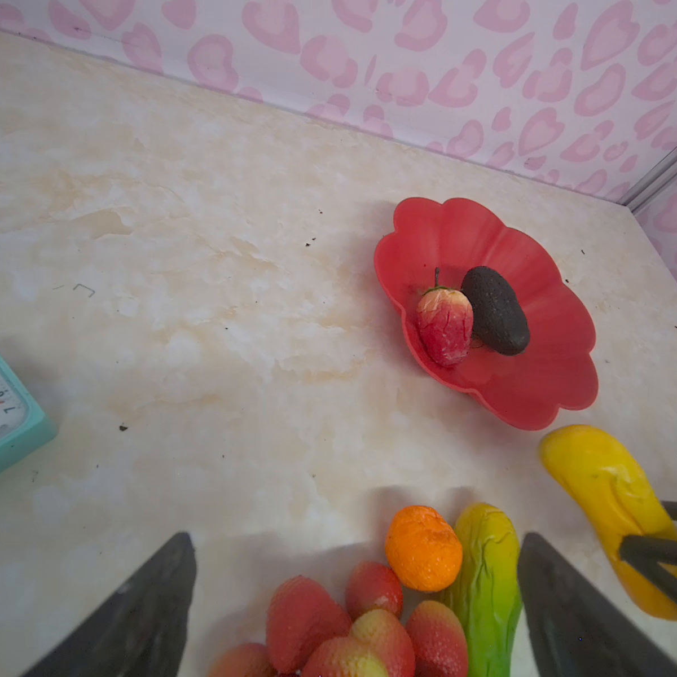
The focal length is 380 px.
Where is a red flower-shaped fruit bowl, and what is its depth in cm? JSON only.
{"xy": [452, 236], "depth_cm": 43.2}
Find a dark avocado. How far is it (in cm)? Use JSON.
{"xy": [500, 325], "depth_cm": 36.1}
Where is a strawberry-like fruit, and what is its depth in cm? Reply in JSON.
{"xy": [305, 616], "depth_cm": 18.4}
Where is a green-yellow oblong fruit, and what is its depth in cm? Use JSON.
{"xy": [482, 598], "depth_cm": 23.3}
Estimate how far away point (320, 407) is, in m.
0.307
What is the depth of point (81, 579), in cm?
20.7
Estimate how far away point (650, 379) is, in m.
0.490
